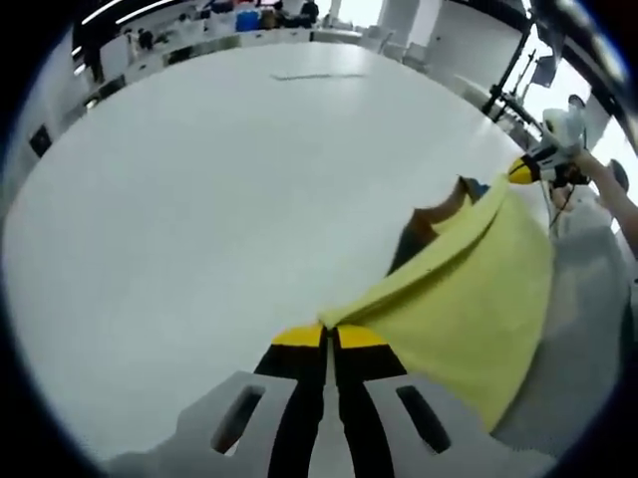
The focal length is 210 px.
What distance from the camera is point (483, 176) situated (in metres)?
0.263

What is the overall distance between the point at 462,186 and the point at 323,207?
0.609ft

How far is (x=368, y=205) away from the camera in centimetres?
18.3

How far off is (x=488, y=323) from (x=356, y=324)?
0.360ft

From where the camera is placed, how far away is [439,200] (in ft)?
0.672

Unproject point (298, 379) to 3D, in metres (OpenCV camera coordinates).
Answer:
(-0.011, 0.053, 0.064)

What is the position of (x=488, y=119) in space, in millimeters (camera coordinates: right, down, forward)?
(621, -443, 542)

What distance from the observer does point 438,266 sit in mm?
142

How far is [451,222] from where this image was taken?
0.186 meters

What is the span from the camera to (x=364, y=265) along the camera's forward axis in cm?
15.1

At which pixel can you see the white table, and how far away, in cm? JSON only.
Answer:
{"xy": [199, 210], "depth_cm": 15.3}

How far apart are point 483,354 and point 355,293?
11.3 centimetres

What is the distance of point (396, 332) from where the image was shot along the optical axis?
118 millimetres

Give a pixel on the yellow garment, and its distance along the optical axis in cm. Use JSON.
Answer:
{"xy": [469, 304], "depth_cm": 12.8}

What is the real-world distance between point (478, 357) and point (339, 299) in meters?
0.116

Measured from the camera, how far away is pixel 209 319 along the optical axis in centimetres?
11.3

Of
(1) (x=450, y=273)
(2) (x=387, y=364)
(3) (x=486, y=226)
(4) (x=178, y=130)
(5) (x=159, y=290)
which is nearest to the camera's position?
(2) (x=387, y=364)

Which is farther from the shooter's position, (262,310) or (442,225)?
(442,225)

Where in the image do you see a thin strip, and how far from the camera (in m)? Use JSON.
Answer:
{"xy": [304, 76], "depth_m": 0.359}

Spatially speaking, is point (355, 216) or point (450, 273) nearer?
point (450, 273)
